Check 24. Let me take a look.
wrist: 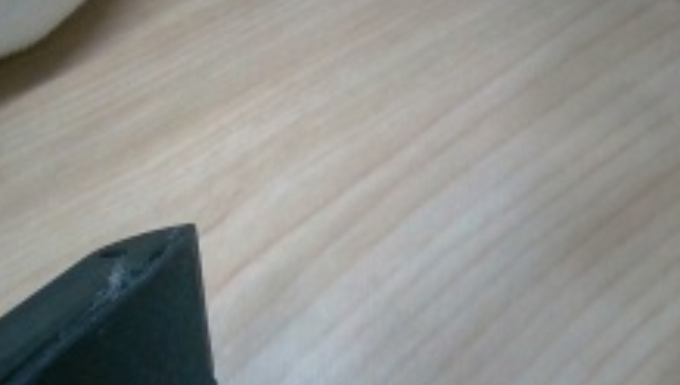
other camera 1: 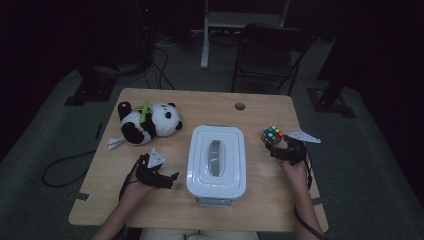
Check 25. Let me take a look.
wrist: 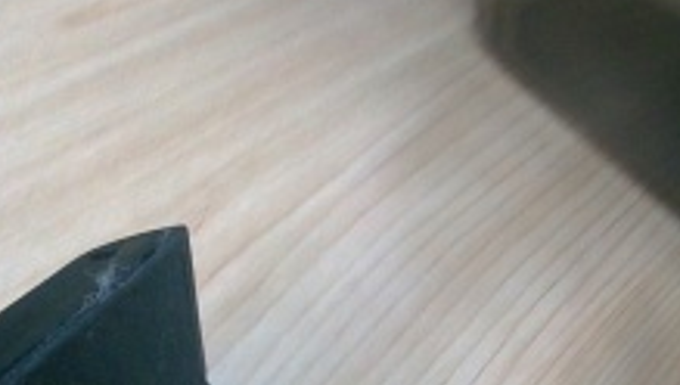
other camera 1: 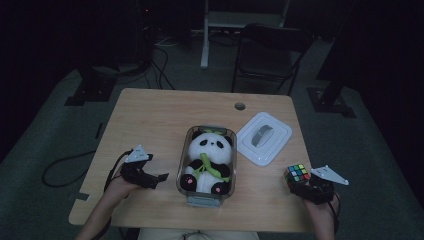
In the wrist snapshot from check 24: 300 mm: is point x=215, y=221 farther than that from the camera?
No.

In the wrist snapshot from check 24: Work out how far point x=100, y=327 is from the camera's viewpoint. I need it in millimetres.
72

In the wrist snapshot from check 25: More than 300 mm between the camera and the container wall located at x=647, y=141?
No.

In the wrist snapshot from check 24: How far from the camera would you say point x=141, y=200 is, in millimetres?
161

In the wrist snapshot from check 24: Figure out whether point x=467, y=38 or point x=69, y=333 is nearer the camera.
point x=69, y=333

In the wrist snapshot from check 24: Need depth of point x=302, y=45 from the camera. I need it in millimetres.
180

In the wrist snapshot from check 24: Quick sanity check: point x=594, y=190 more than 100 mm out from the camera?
Yes.

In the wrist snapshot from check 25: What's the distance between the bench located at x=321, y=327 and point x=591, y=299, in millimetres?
68

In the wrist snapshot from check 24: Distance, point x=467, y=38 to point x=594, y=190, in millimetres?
55

